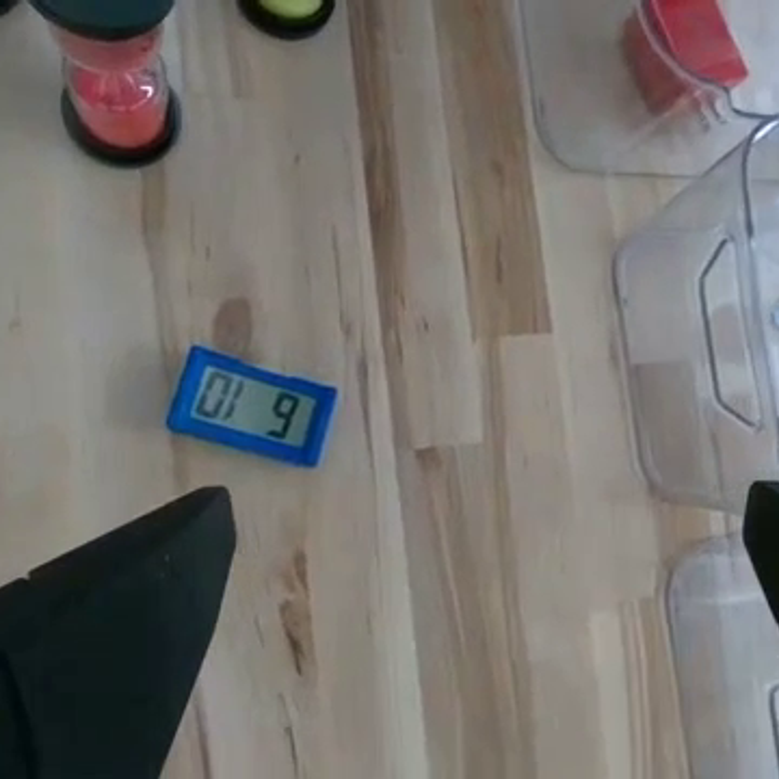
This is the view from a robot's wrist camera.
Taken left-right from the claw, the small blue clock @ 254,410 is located 9 cm to the left.
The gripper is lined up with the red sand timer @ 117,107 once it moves 13 cm to the left and 6 cm up.
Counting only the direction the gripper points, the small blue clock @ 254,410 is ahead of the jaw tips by 17 cm.
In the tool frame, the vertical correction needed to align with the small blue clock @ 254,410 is 5 cm down.
